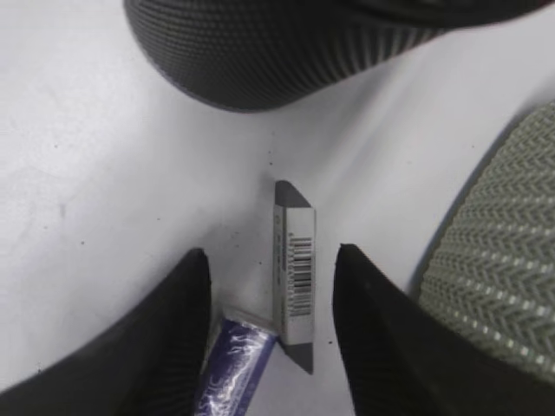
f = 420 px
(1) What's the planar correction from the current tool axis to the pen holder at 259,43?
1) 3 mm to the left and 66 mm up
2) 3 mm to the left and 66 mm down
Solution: 1)
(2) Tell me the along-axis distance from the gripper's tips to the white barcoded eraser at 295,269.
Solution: 19 mm
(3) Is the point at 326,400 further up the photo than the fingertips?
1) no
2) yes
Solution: 1)
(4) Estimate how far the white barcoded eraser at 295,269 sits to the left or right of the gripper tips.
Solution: 7 mm to the right
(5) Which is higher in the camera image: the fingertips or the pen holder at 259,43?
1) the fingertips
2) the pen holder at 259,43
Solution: 2)
